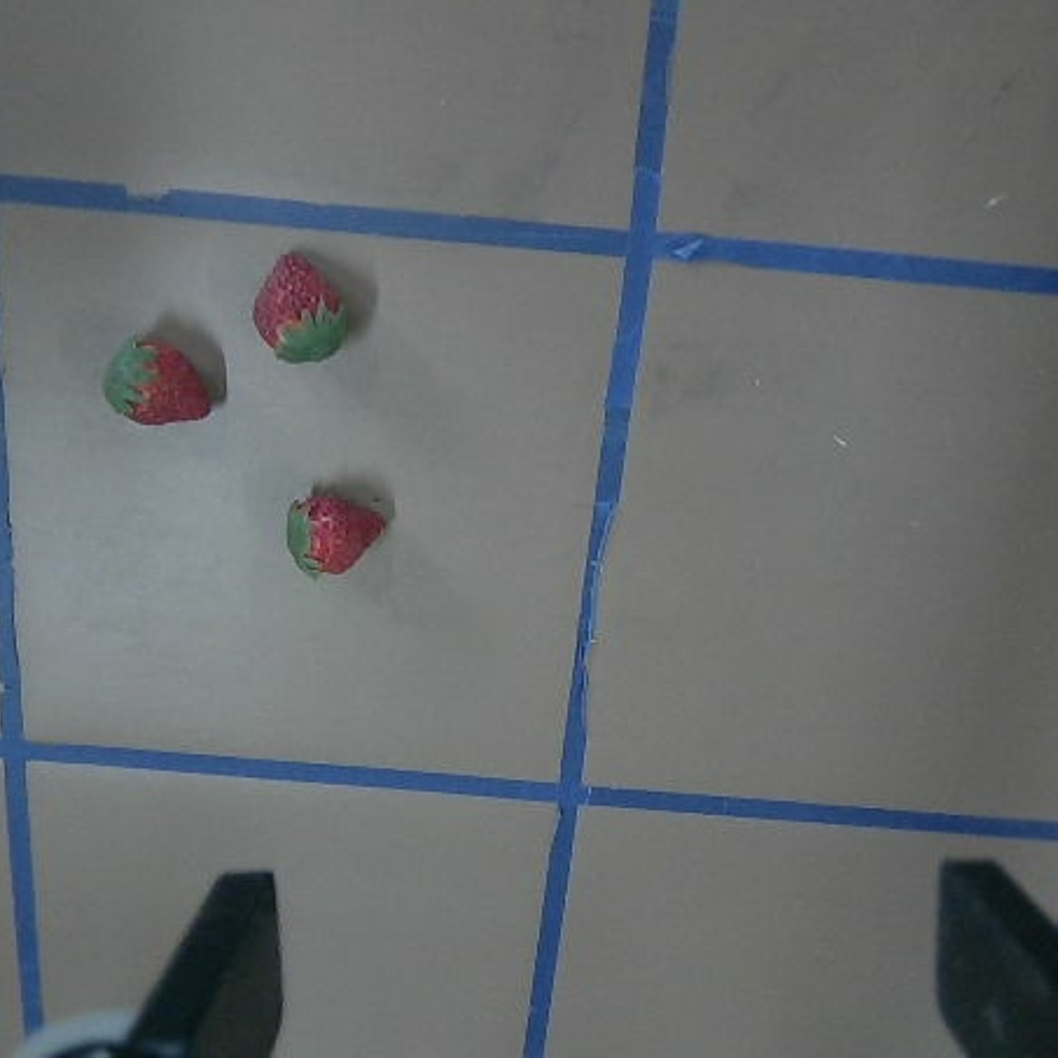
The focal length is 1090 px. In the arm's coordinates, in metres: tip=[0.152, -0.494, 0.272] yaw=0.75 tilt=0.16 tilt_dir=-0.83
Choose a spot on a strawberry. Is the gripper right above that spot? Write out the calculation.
Strawberry: at (300, 316)
Where the gripper would land: (556, 463)
Offset right in the image ≈ -0.089 m
Offset up in the image ≈ 0.063 m
Image right, in the arm's axes = (cos(yaw), sin(yaw)) = (cos(0.75), sin(0.75)) = (0.732, 0.682)
Image up, in the arm's axes = (-sin(yaw), cos(yaw)) = (-0.682, 0.732)
Move = offset right × image right + offset up × image up = -0.089 × (0.732, 0.682) + 0.063 × (-0.682, 0.732) = (-0.108, -0.015) m
Target = tip + move = (0.152, -0.494) + (-0.108, -0.015) = (0.044, -0.509) m
Distance to move = √((-0.108)² + (-0.015)²) = 0.109 m
Lined up (within 0.02 m)? 0.109 ≥ 0.02, so no
